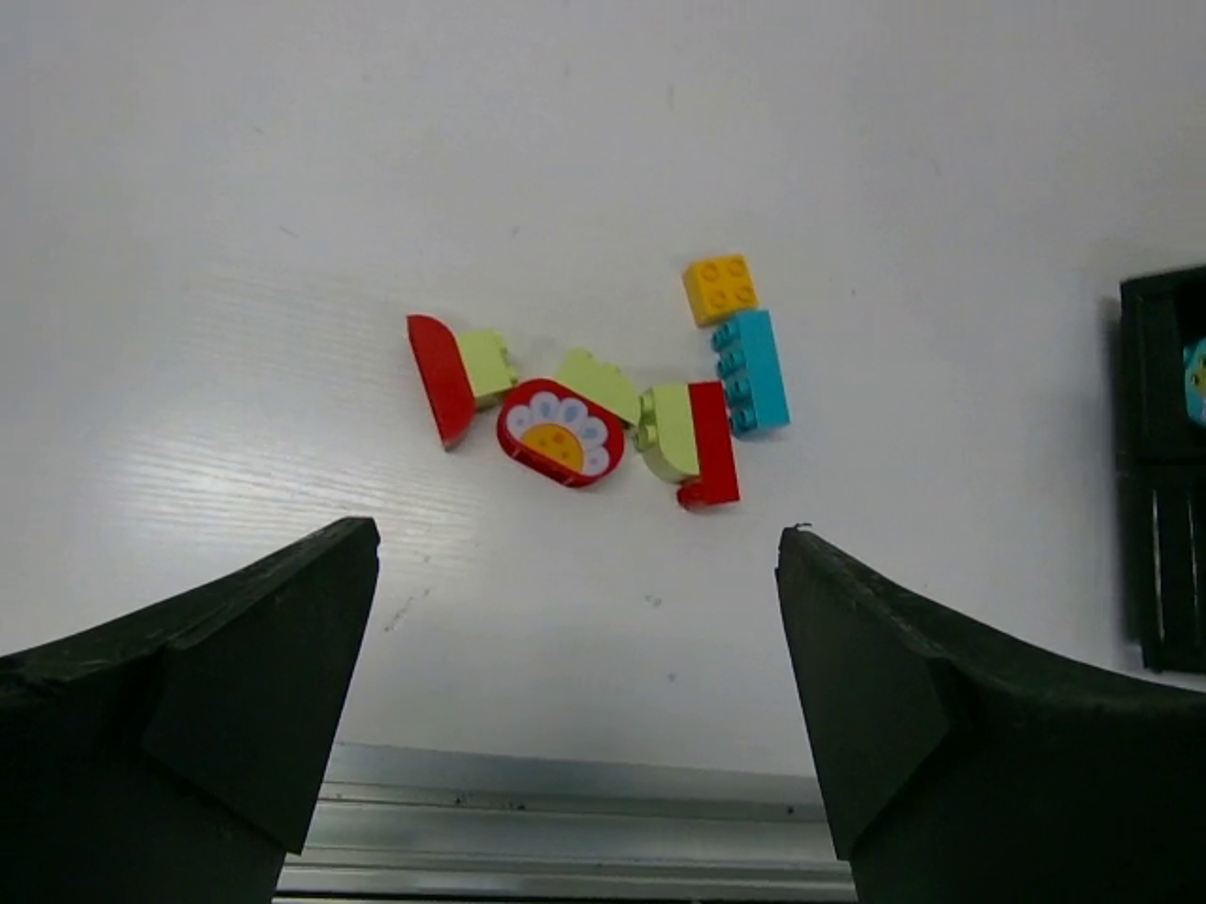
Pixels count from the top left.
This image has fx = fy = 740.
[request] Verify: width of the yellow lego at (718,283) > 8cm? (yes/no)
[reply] no
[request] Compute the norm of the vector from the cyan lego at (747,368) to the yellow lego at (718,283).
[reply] 5.3cm
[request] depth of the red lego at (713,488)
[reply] 37.2cm
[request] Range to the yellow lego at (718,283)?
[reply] 40.4cm
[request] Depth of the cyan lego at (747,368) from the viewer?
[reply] 38.7cm
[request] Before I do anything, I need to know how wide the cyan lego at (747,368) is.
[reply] 3.4cm
